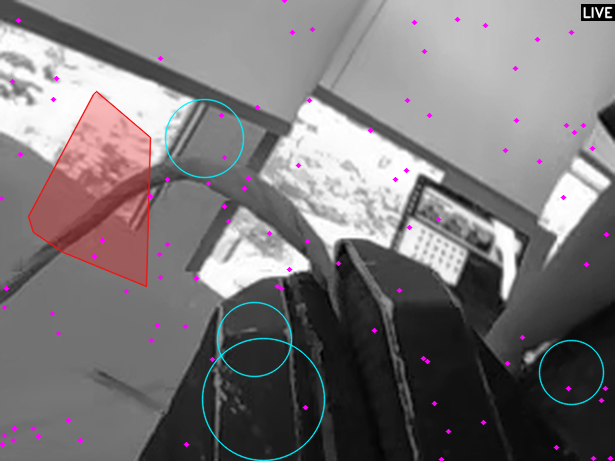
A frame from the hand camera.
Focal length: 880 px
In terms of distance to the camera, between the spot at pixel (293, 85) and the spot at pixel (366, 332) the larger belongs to the spot at pixel (293, 85).
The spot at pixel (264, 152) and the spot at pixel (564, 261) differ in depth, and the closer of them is the spot at pixel (564, 261).
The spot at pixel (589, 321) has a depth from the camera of 1004 mm.
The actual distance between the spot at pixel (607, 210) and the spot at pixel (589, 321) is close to 138 mm.
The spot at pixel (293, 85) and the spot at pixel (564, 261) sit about 726 mm from each other.
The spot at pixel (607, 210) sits 941 mm from the camera.
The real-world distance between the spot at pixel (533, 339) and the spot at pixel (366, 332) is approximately 944 mm.
